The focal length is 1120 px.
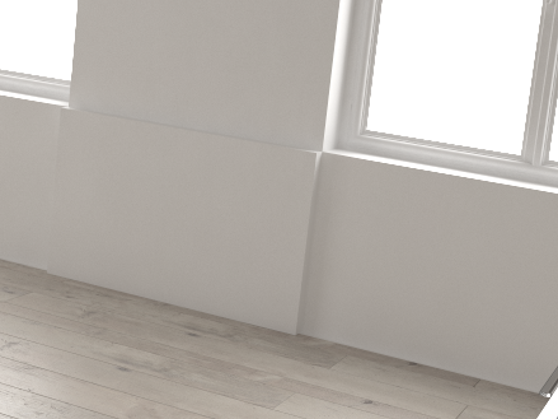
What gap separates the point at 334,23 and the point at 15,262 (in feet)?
6.83

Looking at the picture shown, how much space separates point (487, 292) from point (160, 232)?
1.54 meters

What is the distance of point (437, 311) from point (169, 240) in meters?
1.29

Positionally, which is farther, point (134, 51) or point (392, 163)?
point (134, 51)

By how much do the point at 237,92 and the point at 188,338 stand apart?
3.66 feet

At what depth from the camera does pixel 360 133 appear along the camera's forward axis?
503cm

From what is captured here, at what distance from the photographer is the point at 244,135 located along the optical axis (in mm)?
5081

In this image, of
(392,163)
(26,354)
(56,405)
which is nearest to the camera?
(56,405)

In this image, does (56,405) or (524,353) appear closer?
(56,405)

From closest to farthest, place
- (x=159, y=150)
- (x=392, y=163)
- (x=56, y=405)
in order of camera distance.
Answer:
(x=56, y=405), (x=392, y=163), (x=159, y=150)

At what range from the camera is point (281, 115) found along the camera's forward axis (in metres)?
4.99

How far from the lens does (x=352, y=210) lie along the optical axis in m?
4.92

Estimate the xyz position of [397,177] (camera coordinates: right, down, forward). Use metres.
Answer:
(0.51, -0.14, 4.81)

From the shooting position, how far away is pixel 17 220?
18.6 feet

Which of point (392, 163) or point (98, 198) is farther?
point (98, 198)

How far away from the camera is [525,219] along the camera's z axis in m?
4.60

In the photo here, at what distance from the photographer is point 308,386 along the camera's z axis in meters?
4.44

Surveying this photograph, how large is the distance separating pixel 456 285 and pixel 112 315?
59.9 inches

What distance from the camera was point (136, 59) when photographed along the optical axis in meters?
5.26

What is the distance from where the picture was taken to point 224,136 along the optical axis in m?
5.05

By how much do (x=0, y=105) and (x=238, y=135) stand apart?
1.34m

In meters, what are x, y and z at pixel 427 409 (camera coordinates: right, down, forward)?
(0.57, 0.76, 4.34)

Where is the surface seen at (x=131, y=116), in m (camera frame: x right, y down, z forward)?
(-0.70, -0.44, 5.31)
